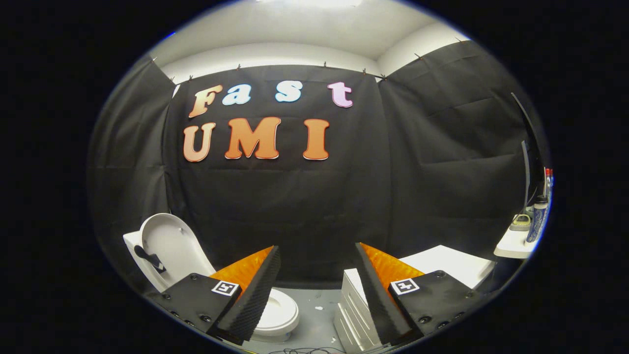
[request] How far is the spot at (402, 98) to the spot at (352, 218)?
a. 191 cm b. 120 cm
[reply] b
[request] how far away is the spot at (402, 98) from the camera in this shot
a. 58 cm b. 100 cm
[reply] b
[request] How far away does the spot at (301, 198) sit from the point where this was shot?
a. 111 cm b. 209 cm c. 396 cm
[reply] a
